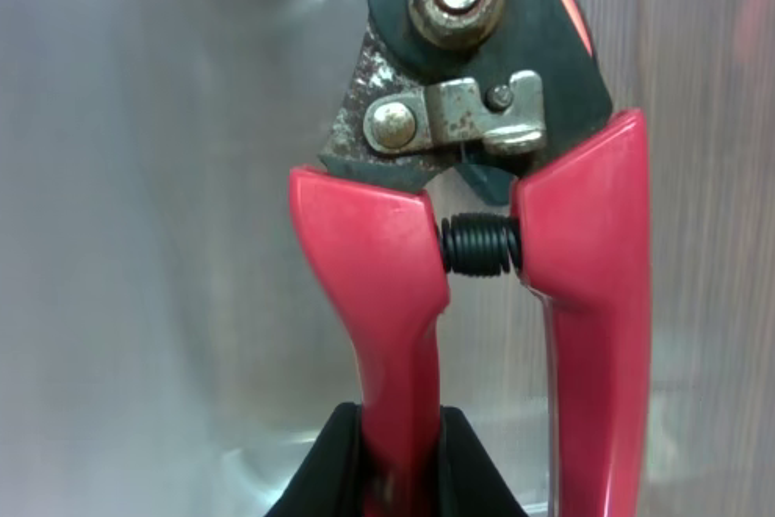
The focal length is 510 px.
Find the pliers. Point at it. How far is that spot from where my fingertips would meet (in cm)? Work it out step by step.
Where the fingertips would meet: at (396, 429), depth: about 9.5 cm
Pliers: at (476, 97), depth: about 6.6 cm
Ahead = object depth - fingertip depth = 6.6 - 9.5 = -2.9 cm
Right of the fingertips: about 1.0 cm
Down from the fingertips: about -5.4 cm
Distance = sqrt(ahead^2 + right^2 + down^2) = sqrt((-2.9)^2 + 1.0^2 + (-5.4)^2) = 6.2 cm
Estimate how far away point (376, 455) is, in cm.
7.7
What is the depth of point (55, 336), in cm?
17.4
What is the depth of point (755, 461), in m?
0.202
